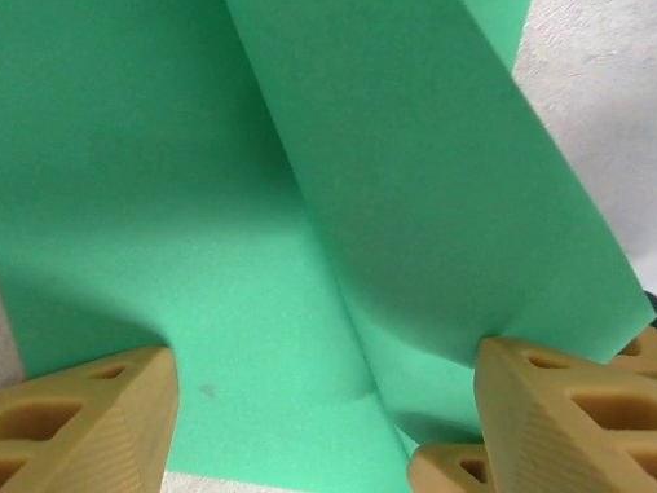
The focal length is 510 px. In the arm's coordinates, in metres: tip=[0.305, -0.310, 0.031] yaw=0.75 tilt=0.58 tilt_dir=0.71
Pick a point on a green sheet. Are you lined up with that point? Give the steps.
Green sheet: pixel (323, 311)
Where the gripper would land: (287, 323)
Error right in the image ≈ 0.009 m
Error up in the image ≈ -0.001 m
Image right, in the arm's axes = (cos(yaw), sin(yaw)) = (cos(0.75), sin(0.75)) = (0.732, 0.682)
Image up, in the arm's axes = (-sin(yaw), cos(yaw)) = (-0.682, 0.732)
Move = error right × image right + error up × image up = 0.009 × (0.732, 0.682) + (-0.001) × (-0.682, 0.732) = (0.007, 0.005) m
Goal = tip + move = (0.305, -0.310) + (0.007, 0.005) = (0.312, -0.305) m
Length of the move = √(0.007² + 0.005²) = 0.009 m
Lined up (within 0.02 m)? 0.009 < 0.02, so yes
